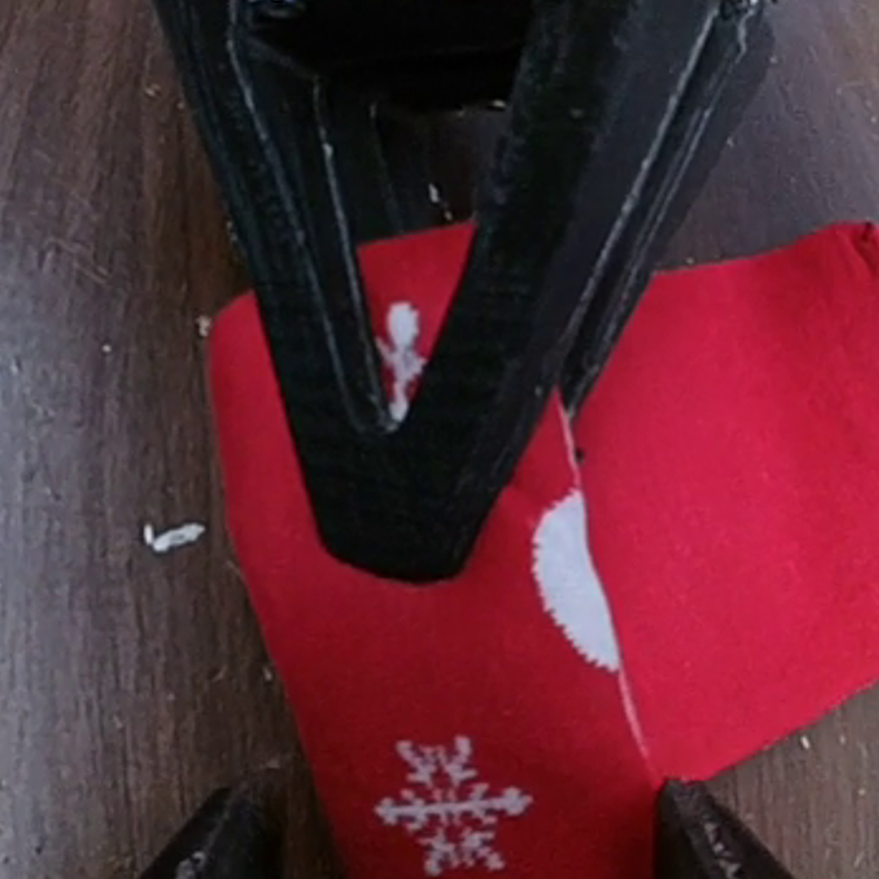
Does moving the red snowflake sock at (776, 501) leftward, as the camera sees it, eat into the gap between it and the white snowflake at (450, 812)? -> Yes.
Listing the white snowflake and the red snowflake sock at (776, 501) by position from left to right, someone accidentally reversed the order. Which ended up first, the red snowflake sock at (776, 501) or the white snowflake? -> The red snowflake sock.
